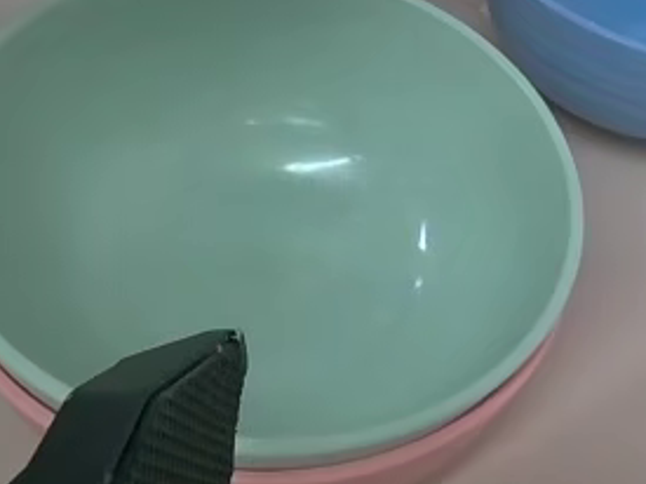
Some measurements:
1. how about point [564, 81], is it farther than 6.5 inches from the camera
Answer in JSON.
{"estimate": true}
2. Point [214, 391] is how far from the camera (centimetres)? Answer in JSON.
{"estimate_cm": 9.4}
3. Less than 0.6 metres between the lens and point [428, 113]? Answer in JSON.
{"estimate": true}
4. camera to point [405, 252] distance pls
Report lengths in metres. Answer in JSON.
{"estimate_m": 0.265}
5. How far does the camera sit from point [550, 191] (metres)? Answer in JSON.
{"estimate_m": 0.222}
